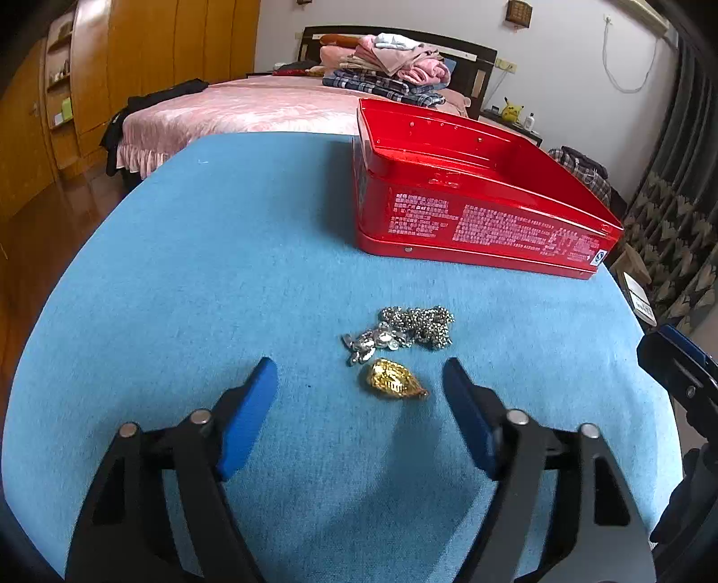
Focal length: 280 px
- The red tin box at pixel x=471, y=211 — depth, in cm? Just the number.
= 15.5
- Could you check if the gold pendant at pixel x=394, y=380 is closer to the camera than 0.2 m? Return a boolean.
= true
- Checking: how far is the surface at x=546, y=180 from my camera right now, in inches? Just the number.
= 10.6
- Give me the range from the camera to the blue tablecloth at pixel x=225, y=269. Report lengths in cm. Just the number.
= 15.5
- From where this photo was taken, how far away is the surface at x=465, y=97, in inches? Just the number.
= 65.2
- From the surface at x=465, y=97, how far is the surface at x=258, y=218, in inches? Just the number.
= 90.0
